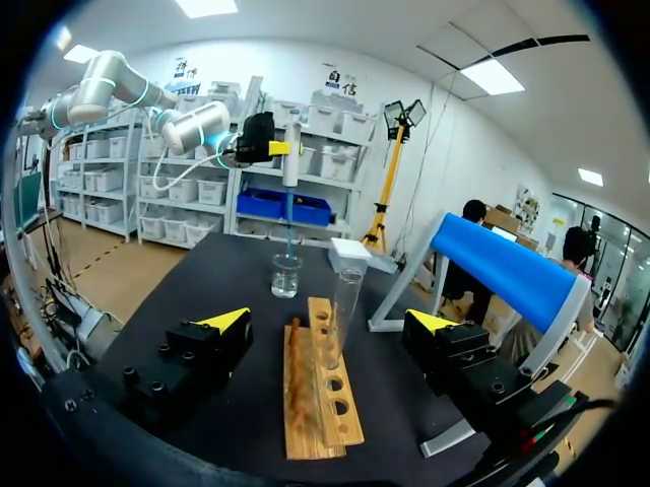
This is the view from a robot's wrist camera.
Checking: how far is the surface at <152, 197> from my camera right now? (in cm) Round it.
It's about 161 centimeters away.
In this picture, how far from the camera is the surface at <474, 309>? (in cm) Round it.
It's roughly 159 centimeters from the lens.
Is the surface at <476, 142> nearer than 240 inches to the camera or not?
yes
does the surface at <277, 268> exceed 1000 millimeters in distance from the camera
no
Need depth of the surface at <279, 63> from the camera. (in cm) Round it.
I'd estimate 181 centimeters.
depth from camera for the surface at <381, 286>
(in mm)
601 millimeters.
